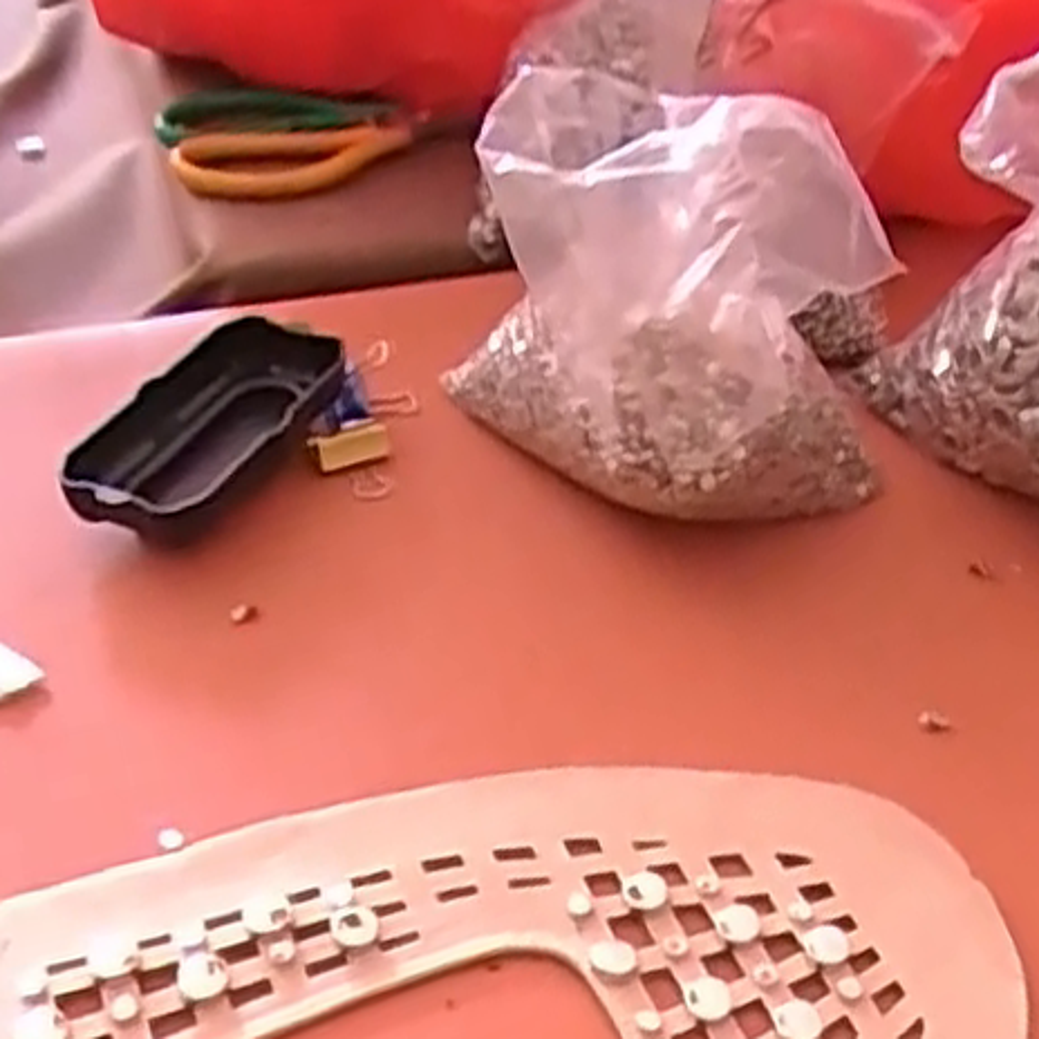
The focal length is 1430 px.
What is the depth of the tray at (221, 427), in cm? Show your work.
Edge pixels: (97, 523), (310, 332)
Physical size: about 10.3 cm
Size in pixels = sqrt((310 - 97)^2 + (523 - 332)^2) = 286 px
Depth = focal length * physical size / size in pixels = 1430 * 10.3 / 286 = 51.5 cm
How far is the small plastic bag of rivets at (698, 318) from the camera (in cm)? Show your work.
Edge pixels: (522, 70), (868, 497)
Physical size: about 18.5 cm
Size in pixels = sqrt((868 - 522)^2 + (497 - 70)^2) = 550 px
Depth = focal length * physical size / size in pixels = 1430 * 18.5 / 550 = 48.1 cm
